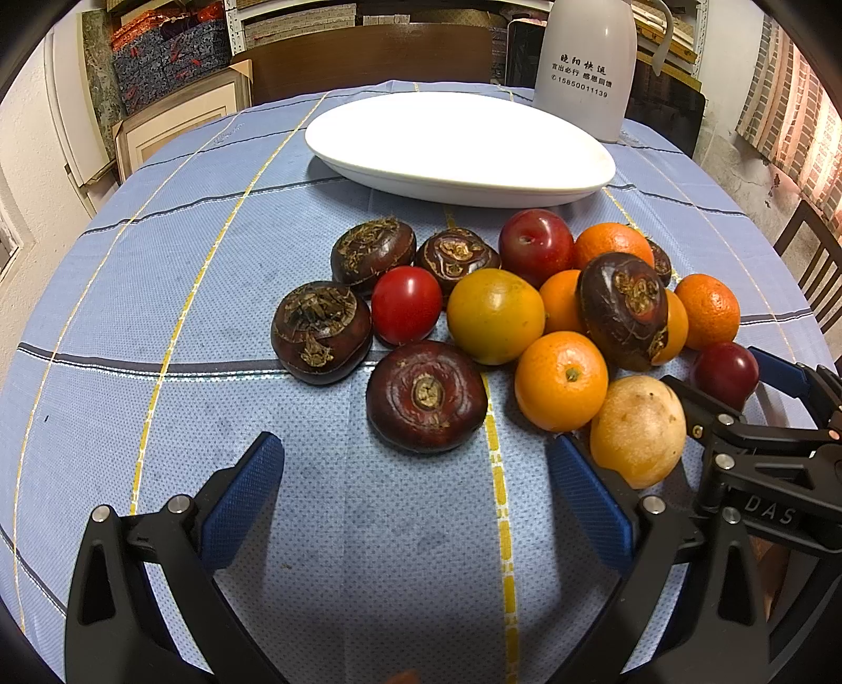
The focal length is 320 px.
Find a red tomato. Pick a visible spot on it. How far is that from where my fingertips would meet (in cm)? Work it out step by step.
Where the fingertips would meet: at (416, 430), depth: about 13.1 cm
Red tomato: at (407, 304), depth: about 12.0 cm
Ahead = object depth - fingertip depth = 12.0 - 13.1 = -1.1 cm
Right of the fingertips: about -0.3 cm
Down from the fingertips: about -5.1 cm
Distance = sqrt(ahead^2 + right^2 + down^2) = sqrt((-1.1)^2 + (-0.3)^2 + (-5.1)^2) = 5.2 cm
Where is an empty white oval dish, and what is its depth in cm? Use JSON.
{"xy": [458, 145], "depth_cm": 25.3}
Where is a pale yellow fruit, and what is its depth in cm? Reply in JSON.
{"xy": [638, 430], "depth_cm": 8.6}
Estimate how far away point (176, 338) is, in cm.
14.1
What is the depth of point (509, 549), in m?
0.092
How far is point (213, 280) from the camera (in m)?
0.163
